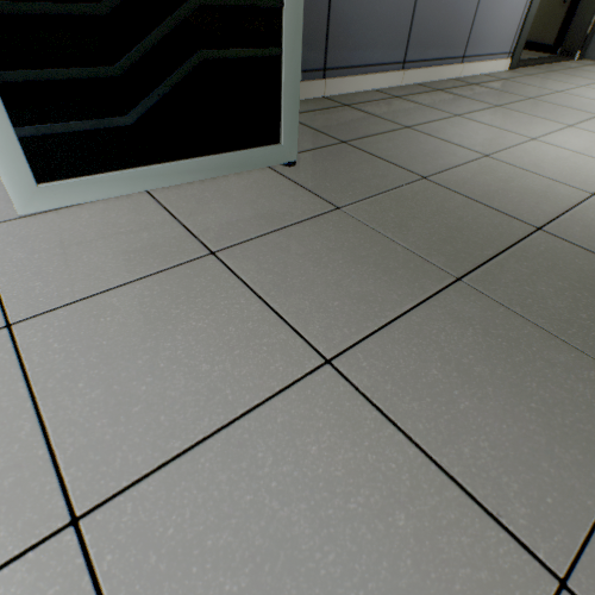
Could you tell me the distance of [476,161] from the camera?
1777 millimetres

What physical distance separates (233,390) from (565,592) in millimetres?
595

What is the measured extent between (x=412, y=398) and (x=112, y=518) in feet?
1.80

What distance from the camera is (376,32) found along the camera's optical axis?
2.57 metres

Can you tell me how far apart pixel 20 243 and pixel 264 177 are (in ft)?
2.75

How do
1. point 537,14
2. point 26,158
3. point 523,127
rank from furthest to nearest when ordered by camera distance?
point 537,14 > point 523,127 > point 26,158

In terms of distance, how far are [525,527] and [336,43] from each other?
2.71 meters

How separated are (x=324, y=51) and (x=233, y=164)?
1453mm

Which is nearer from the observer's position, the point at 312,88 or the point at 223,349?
the point at 223,349

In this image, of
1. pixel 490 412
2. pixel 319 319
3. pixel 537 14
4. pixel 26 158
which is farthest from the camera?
pixel 537 14

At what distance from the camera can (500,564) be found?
0.54 meters

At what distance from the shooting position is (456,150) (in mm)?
1878

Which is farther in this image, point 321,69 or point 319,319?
point 321,69

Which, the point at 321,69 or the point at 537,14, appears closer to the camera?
the point at 321,69

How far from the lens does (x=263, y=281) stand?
1019 mm

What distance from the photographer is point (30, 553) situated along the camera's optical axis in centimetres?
54

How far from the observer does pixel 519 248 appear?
120 centimetres

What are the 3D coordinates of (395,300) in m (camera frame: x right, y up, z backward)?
(0.26, -0.01, -0.98)

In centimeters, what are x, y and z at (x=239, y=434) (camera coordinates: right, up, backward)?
(-10, -24, -68)

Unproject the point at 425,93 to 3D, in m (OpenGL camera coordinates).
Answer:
(0.96, 1.53, -2.80)

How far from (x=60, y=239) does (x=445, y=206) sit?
1.28 meters

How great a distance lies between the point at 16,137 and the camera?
1.08m

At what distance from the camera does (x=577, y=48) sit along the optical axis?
4.52 m
